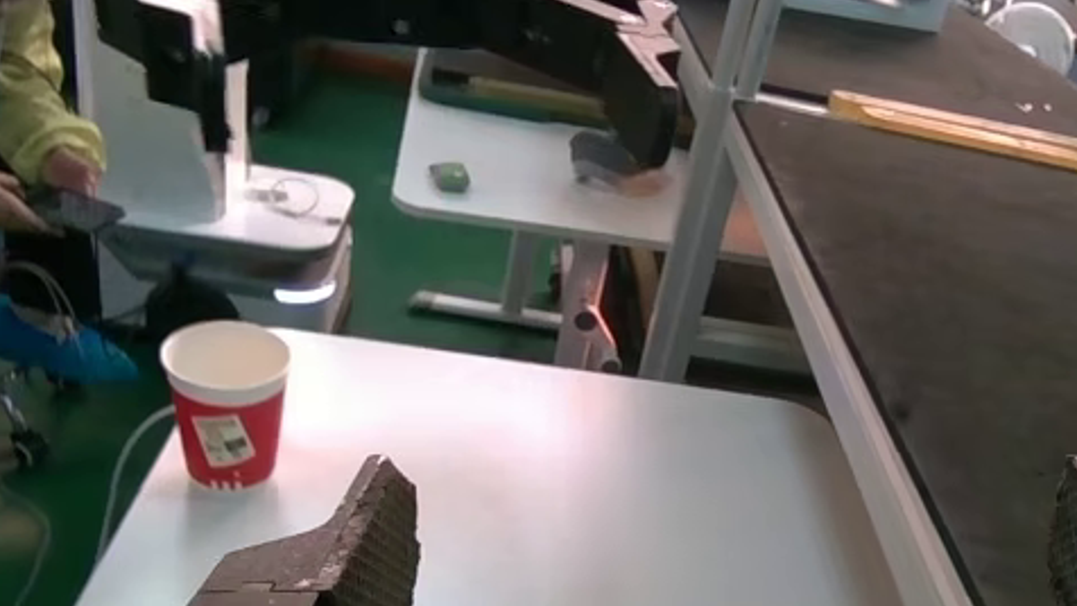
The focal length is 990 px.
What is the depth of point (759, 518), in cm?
82.3
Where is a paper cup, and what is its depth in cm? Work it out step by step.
Position in the image: (229, 360)
Edges: (225, 322), (225, 487)
Apparent span = 487 - 322 = 165 px
Real span ≈ 11.9 cm
Distance = focal length * real span / apparent span = 990 * 11.9 / 165 = 71.4 cm
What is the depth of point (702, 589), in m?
0.743
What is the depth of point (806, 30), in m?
1.503
